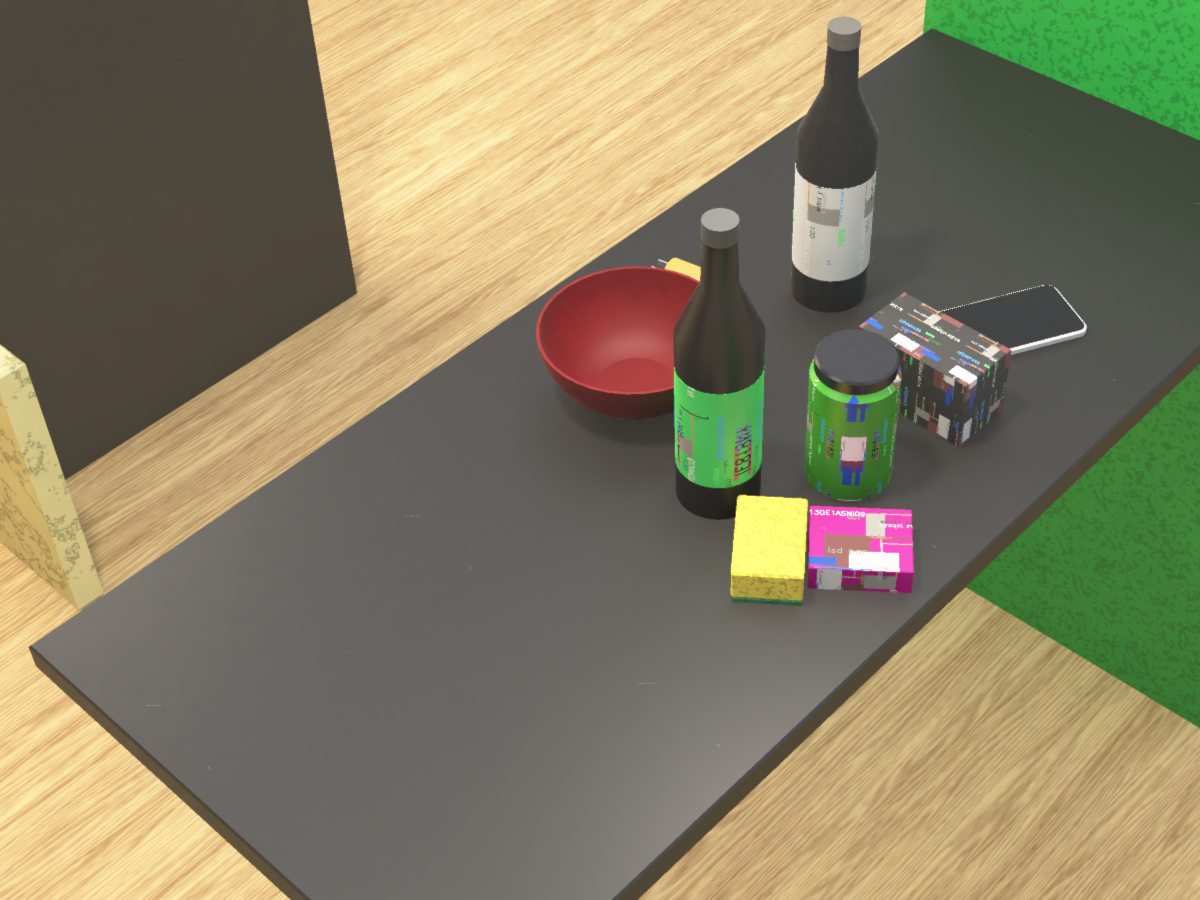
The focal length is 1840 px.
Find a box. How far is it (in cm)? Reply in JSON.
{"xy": [943, 369], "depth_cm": 164.3}
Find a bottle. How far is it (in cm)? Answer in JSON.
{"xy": [718, 380], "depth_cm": 151.2}
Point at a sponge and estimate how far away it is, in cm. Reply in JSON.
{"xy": [769, 550], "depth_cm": 154.9}
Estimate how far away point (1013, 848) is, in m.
2.401
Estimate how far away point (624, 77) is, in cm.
374.1
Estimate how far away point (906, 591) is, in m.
1.555
